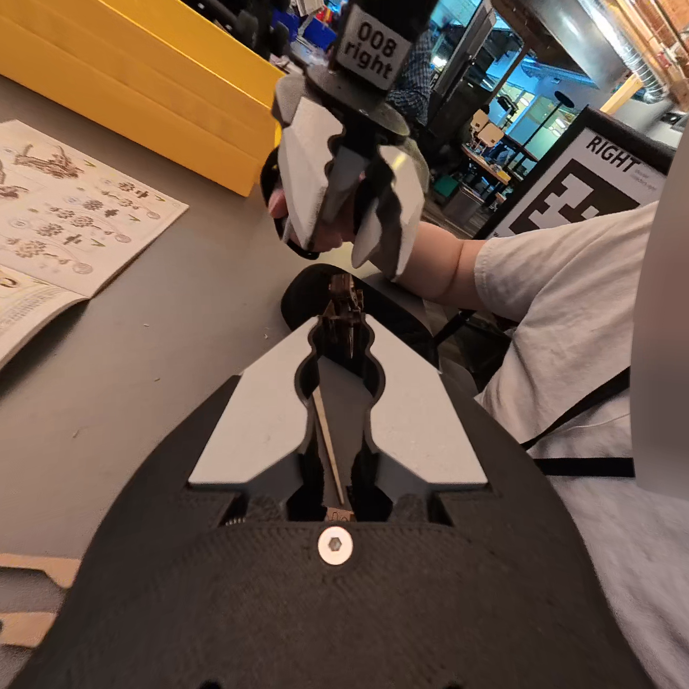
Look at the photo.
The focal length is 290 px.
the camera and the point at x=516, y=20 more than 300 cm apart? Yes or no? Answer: Yes.
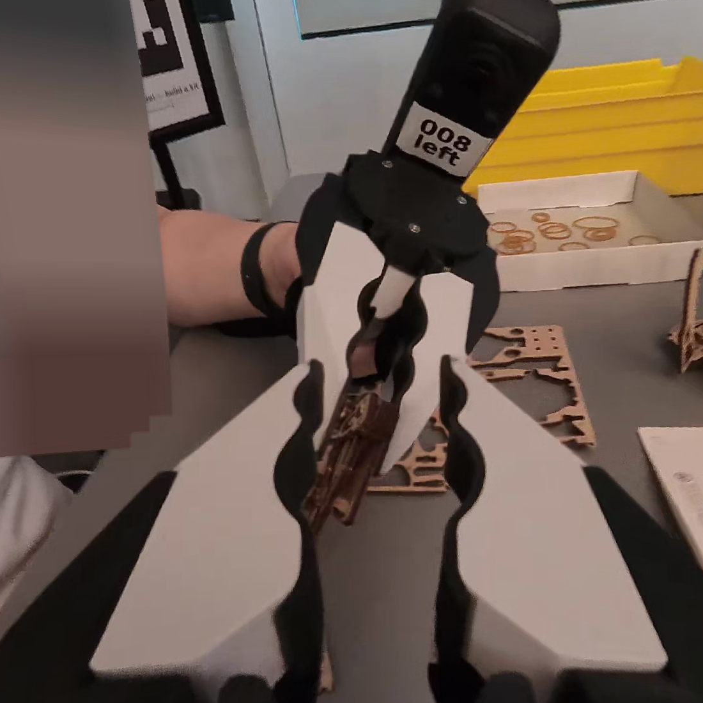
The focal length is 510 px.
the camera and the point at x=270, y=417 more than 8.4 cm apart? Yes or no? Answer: Yes.
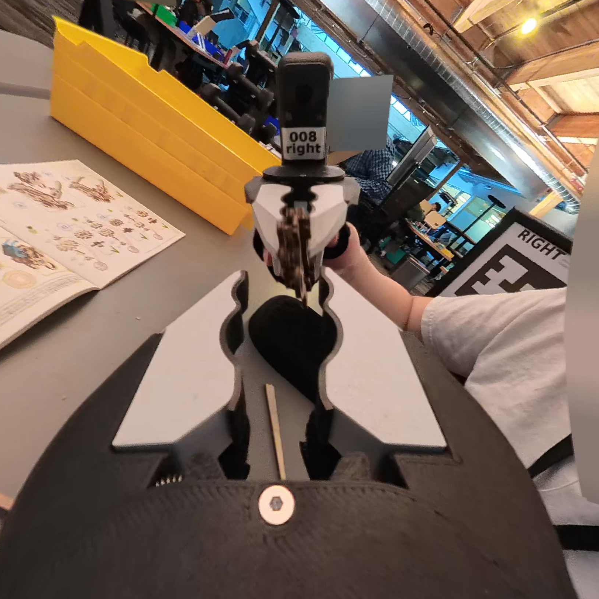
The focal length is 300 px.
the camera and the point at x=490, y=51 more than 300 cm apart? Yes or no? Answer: Yes.
